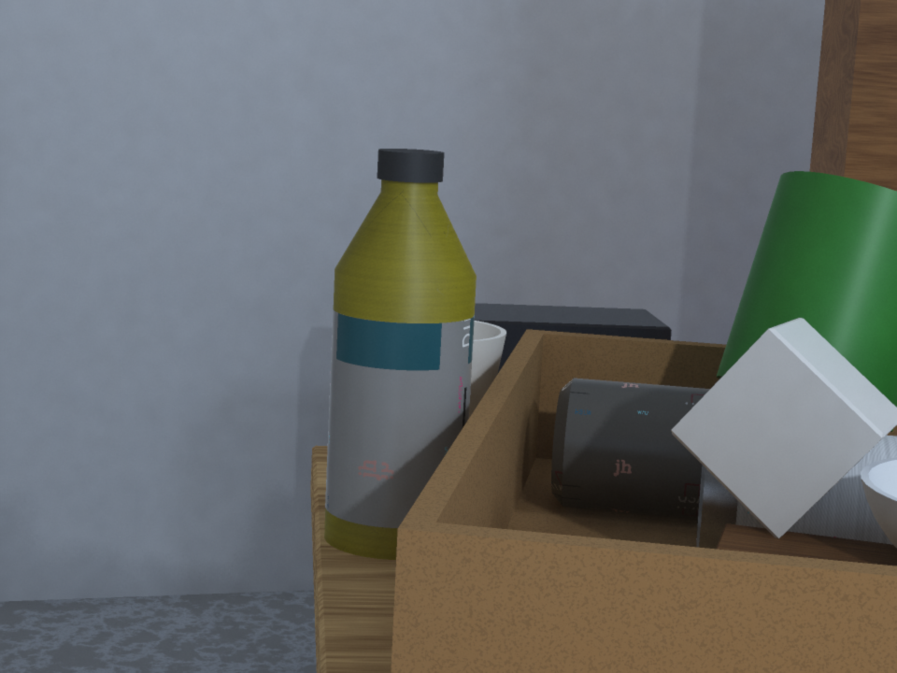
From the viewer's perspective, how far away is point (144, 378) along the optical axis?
10.423 ft

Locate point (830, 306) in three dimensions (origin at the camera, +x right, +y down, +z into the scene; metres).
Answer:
(0.182, -0.014, 0.752)

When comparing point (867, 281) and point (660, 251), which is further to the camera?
point (660, 251)

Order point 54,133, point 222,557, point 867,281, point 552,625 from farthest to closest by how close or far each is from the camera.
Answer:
point 222,557, point 54,133, point 867,281, point 552,625

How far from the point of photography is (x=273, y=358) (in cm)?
323.6

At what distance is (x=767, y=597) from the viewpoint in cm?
49.4

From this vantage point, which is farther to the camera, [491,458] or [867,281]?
[867,281]

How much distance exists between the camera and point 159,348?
3.173 m

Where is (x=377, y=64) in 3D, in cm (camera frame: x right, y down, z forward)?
(-14.4, -54.9, 317.9)

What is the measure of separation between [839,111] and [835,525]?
155.7 cm

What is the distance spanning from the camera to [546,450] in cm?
89.8

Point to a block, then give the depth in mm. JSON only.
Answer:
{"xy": [786, 423], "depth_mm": 619}

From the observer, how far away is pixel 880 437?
60.5cm

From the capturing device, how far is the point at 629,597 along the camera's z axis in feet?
1.645

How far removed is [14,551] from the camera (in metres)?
3.175

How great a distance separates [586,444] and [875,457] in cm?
14.4

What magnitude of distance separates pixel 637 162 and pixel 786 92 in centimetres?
36.9

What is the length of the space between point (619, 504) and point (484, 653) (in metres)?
0.279
